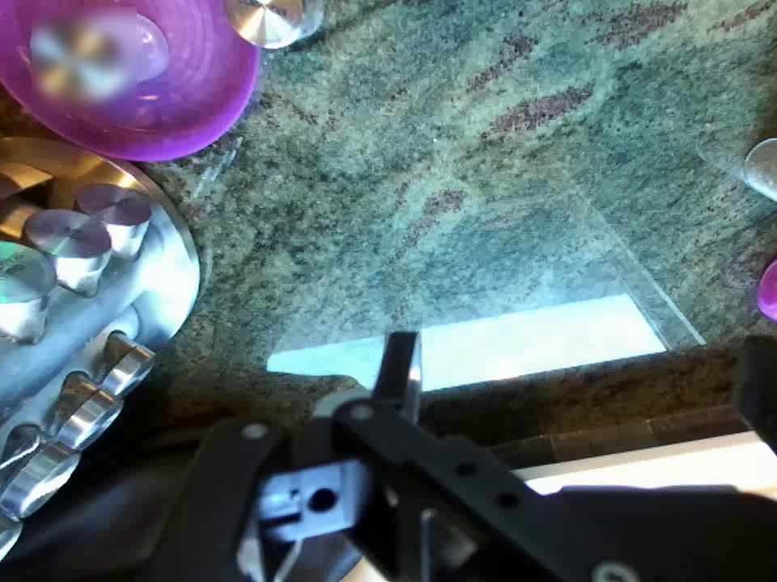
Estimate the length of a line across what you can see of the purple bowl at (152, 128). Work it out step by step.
Actual span ≈ 17.2 cm
Edges: (0, 80), (255, 80)
Span in the image = 255 - 0 = 255 px
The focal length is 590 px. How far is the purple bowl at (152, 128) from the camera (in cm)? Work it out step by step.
Depth = focal length · actual span / span in the image = 590 · 17.2 / 255 = 39.8 cm
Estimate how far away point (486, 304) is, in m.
0.537
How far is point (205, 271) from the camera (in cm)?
50.2
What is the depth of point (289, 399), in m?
0.568
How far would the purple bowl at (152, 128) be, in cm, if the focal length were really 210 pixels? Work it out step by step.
Depth = focal length · actual span / span in the image = 210 · 17.2 / 255 = 14.2 cm
